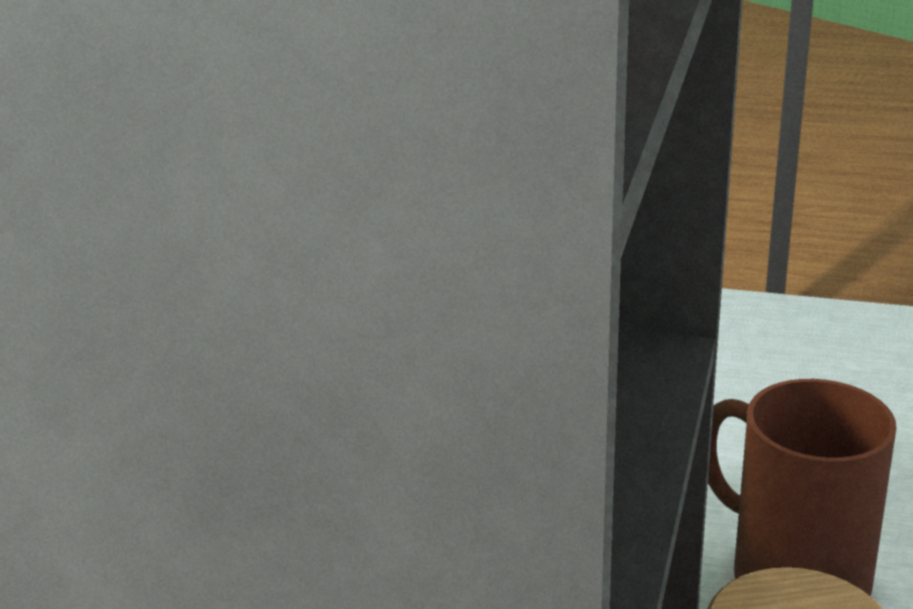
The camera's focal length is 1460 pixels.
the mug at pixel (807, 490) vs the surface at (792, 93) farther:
The surface at (792, 93)
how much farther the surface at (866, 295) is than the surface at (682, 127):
2344 mm
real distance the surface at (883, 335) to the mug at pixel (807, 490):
321 mm
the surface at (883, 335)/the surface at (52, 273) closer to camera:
The surface at (52, 273)
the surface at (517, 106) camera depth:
274 mm
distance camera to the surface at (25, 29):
293 mm
